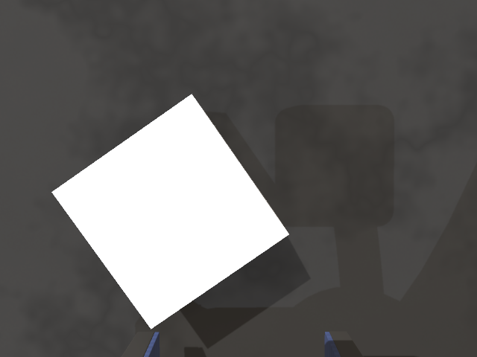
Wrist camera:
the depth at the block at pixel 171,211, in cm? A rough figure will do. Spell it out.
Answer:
Thirteen centimetres.
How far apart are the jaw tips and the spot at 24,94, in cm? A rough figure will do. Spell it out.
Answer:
Thirteen centimetres.
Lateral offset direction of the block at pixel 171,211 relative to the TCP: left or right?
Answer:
Left.
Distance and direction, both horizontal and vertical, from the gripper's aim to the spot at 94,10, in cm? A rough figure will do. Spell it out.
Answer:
Six centimetres to the left; twelve centimetres up.
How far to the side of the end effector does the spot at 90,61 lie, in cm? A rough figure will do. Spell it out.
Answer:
Six centimetres to the left.
